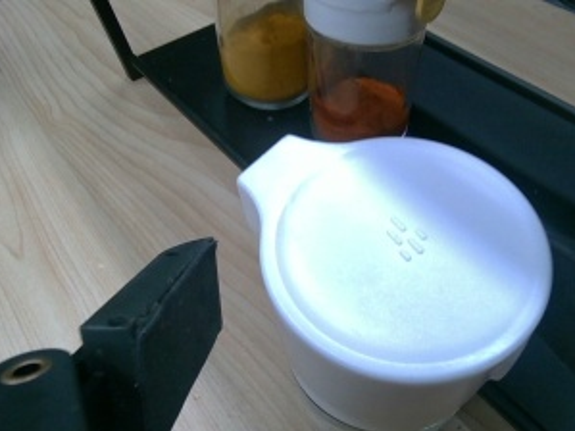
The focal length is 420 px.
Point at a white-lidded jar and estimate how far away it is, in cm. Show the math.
Location: (404, 253)
Endpoints: (278, 310), (542, 226)
Apparent size = √((542 − 278)² + (310 − 226)²) = 277 px
True size ≈ 5.7 cm
Distance = focal length × true size ÷ apparent size = 420 × 5.7 ÷ 277 = 8.6 cm
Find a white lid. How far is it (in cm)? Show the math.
Location: (370, 24)
Endpoints: (308, 23), (422, 23)
Apparent size = 422 − 308 = 114 px
True size ≈ 5.1 cm
Distance = focal length × true size ÷ apparent size = 420 × 5.1 ÷ 114 = 18.8 cm
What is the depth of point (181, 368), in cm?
7.8
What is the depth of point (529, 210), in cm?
8.9
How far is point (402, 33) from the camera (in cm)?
18.4
